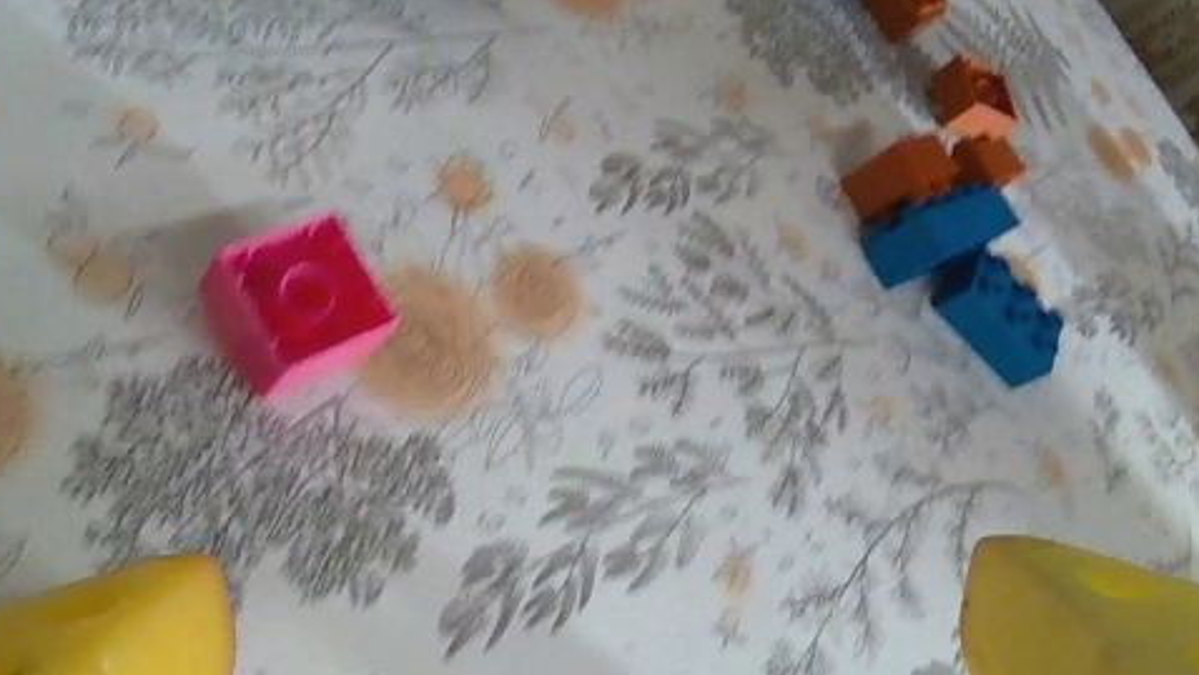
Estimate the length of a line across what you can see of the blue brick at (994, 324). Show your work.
Physical span ≈ 3.4 cm
Edges: (970, 347), (1030, 290)
Span in the image = √((1030 - 970)² + (347 - 290)²) = 83 px
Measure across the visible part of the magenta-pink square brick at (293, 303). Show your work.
Physical span ≈ 3.7 cm
Edges: (222, 345), (363, 264)
Span in the image = √((363 - 222)² + (345 - 264)²) = 163 px
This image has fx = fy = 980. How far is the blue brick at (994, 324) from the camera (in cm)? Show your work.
Distance = focal length × physical span / span in the image = 980 × 3.4 / 83 = 40.1 cm
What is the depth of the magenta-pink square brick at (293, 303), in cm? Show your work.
Distance = focal length × physical span / span in the image = 980 × 3.7 / 163 = 22.2 cm
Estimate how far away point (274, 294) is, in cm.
21.8
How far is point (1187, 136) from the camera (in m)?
0.641
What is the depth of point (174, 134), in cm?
24.6
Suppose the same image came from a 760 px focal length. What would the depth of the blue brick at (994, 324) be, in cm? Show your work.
Distance = focal length × physical span / span in the image = 760 × 3.4 / 83 = 31.1 cm
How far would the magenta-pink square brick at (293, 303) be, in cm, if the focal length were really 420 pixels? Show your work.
Distance = focal length × physical span / span in the image = 420 × 3.7 / 163 = 9.5 cm
